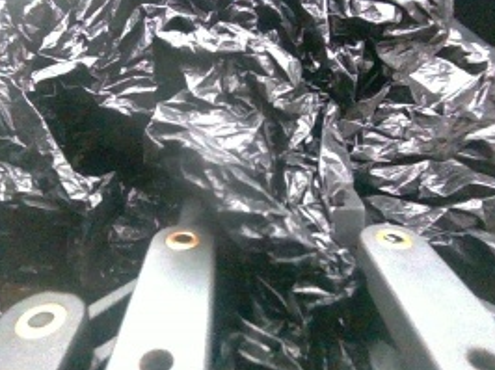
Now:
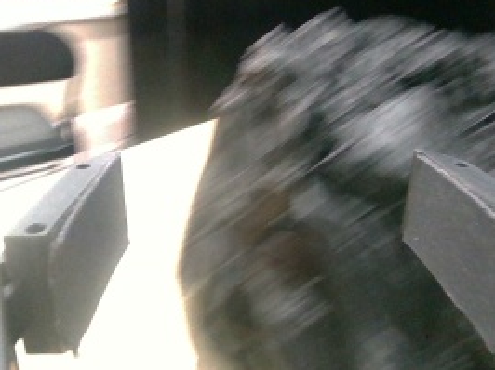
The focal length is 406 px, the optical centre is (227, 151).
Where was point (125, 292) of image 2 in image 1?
out of view
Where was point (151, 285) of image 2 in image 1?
out of view
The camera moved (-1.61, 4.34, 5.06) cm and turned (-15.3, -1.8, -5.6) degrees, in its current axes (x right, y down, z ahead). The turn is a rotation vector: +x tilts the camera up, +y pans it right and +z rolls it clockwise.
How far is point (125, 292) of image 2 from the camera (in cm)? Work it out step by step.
Match in image 1: out of view, so can't triangulate
Estimated depth ~ 41.7 cm
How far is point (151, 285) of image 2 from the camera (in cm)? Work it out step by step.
Match in image 1: out of view, so can't triangulate
Estimated depth ~ 43.0 cm
